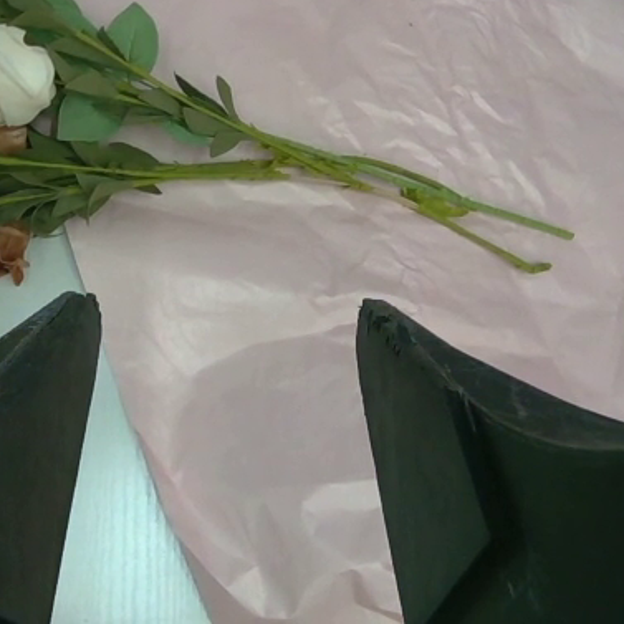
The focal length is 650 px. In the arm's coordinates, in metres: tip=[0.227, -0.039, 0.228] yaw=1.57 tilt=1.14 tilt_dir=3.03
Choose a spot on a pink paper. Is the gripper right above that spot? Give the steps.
Pink paper: at (487, 10)
Spot straight below the gripper: (136, 360)
Offset right in the picture ≈ 0.238 m
Offset up in the picture ≈ 0.244 m
Picture right, in the arm's axes = (cos(yaw), sin(yaw)) = (cos(1.57), sin(1.57)) = (0.001, 1.000)
Picture up, in the arm's axes = (-sin(yaw), cos(yaw)) = (-1.000, 0.001)
Move = offset right · picture right + offset up · picture up = 0.238 · (0.001, 1.000) + 0.244 · (-1.000, 0.001) = (-0.244, 0.238) m
New position = tip + move = (0.227, -0.039) + (-0.244, 0.238) = (-0.017, 0.199) m
Distance to move = √((-0.244)² + 0.238²) = 0.341 m
Lined up (within 0.02 m)? 0.341 ≥ 0.02, so no
